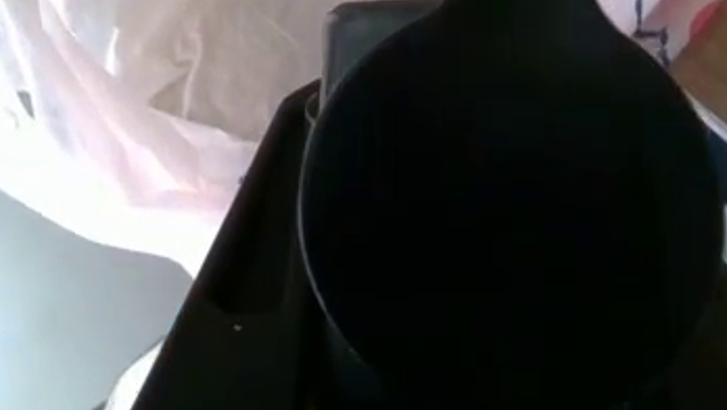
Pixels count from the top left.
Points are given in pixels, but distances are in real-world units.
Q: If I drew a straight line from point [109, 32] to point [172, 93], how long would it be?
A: ~4.3 centimeters.
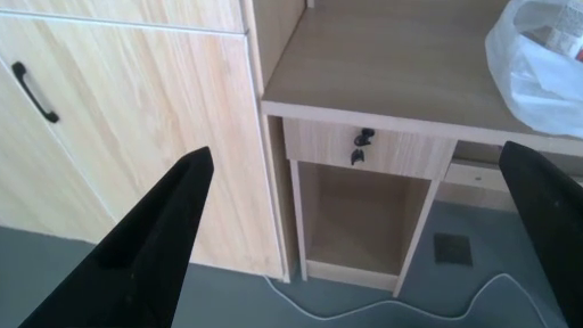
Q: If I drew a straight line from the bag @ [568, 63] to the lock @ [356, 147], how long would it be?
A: ~31.4 centimeters.
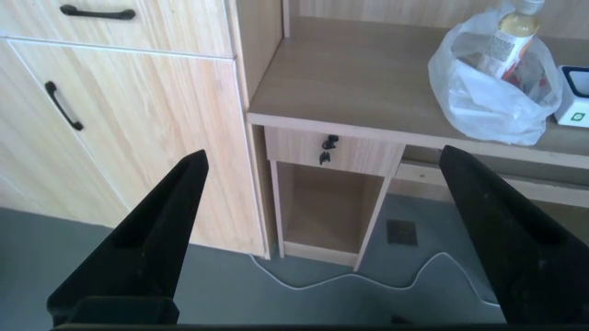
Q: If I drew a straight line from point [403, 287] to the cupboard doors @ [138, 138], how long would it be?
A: ~93.3 centimeters.
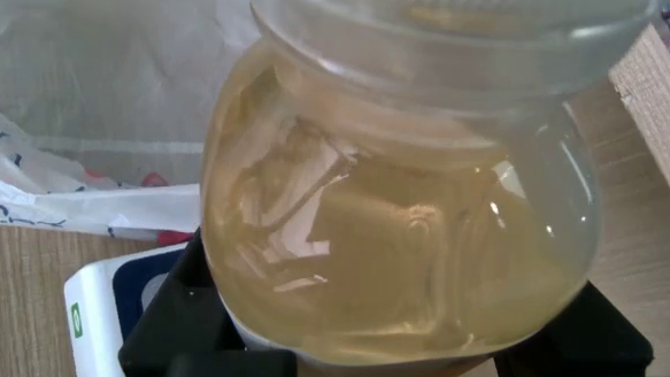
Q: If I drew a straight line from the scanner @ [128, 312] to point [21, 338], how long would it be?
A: ~6.1 centimeters.
